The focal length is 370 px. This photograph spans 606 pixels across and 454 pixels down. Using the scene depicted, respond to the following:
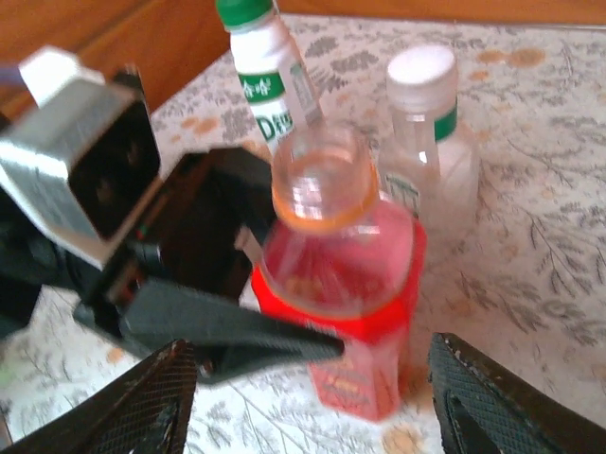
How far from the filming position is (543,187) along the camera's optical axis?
1.046 feet

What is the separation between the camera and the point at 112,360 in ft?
1.163

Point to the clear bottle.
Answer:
(426, 152)

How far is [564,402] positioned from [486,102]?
30.8 centimetres

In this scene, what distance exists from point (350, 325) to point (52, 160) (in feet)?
0.329

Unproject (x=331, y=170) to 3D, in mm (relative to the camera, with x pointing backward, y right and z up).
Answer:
(-98, 7, 16)

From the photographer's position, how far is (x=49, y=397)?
1.152 feet

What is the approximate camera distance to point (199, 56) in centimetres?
74.1

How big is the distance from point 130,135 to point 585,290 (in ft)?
0.990

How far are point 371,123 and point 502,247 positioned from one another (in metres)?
0.219

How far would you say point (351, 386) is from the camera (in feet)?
0.626

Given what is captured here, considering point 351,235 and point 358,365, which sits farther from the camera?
point 358,365

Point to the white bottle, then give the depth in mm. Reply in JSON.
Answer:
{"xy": [276, 85], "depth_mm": 292}

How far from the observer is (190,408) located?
9.3 centimetres

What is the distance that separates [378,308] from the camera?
0.118 m

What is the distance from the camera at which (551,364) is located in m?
0.240

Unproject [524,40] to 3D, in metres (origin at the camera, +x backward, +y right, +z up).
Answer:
(-0.448, 0.270, 0.234)

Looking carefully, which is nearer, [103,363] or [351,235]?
[351,235]

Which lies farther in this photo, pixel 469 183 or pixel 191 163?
pixel 469 183
